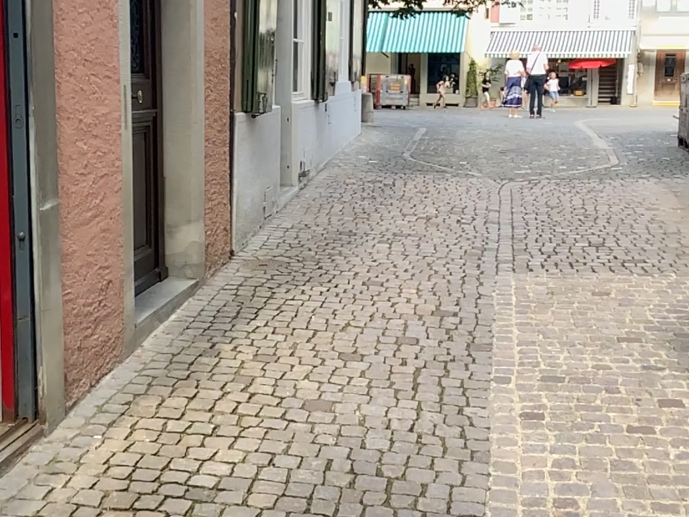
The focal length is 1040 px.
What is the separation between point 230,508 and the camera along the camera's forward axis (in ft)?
10.2

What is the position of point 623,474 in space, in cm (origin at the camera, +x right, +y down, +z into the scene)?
(89, 69, 337)

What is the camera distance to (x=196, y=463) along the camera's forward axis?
3.40 m

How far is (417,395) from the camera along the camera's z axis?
405 cm

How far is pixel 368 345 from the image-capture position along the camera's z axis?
15.1 ft

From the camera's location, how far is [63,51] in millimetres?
3644

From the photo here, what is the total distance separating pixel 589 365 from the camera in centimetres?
438

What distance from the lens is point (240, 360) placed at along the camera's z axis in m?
4.37

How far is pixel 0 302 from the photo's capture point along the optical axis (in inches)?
137

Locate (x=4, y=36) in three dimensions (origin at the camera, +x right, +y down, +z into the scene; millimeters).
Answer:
(-1096, -714, 3333)

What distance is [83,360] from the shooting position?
3922 millimetres
